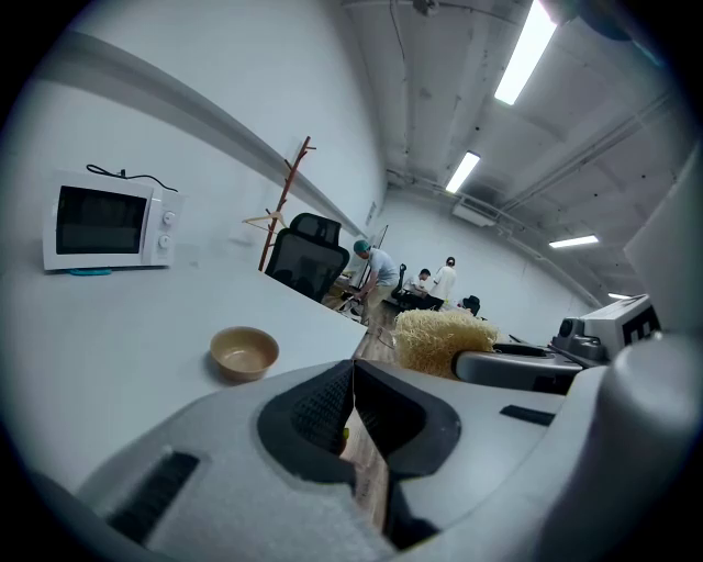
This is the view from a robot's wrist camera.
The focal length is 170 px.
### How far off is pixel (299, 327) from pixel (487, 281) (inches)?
About 190.4in

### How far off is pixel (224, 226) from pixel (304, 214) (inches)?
About 22.8in

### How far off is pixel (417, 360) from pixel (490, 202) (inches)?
About 180.6in

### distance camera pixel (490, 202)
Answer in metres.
About 2.915m

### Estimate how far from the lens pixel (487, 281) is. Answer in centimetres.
About 359.3cm

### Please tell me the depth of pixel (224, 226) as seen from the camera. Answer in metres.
About 0.957m

